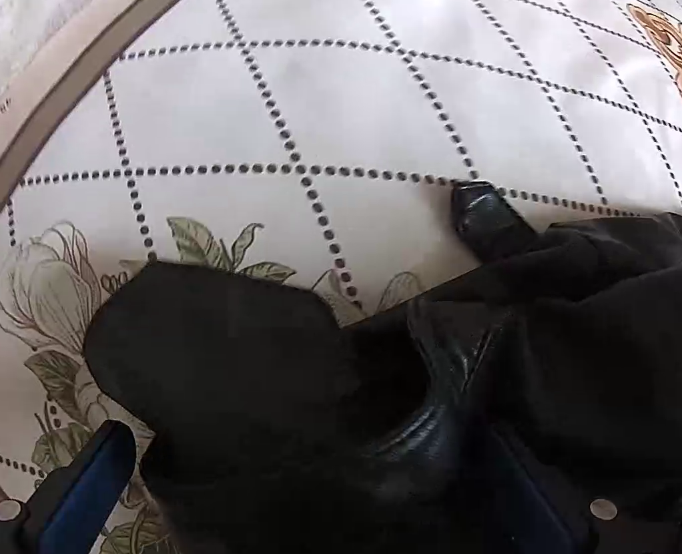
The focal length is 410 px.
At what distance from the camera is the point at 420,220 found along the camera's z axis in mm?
138

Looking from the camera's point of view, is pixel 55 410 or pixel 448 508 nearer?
pixel 448 508

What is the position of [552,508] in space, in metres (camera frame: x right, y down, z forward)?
(0.045, 0.046, 0.066)

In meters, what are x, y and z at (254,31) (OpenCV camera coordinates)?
(-0.035, -0.108, 0.153)

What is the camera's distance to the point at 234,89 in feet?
0.479

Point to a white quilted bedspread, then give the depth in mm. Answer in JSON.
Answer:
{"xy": [367, 49], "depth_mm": 155}

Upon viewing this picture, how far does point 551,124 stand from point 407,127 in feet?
0.223

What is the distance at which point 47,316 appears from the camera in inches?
4.88

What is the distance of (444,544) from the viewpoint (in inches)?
3.42

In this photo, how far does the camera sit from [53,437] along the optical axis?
0.374 feet

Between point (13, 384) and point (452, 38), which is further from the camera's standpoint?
point (452, 38)

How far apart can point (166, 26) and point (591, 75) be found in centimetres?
20.9

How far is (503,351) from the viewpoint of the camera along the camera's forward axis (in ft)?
0.336

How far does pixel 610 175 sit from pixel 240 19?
178 millimetres

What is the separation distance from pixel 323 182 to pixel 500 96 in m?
0.088

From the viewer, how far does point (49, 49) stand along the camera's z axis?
0.155 metres

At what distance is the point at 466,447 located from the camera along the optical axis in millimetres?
99

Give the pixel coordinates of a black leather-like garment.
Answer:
[434,383]

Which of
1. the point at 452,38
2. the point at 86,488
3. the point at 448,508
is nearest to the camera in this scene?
the point at 86,488
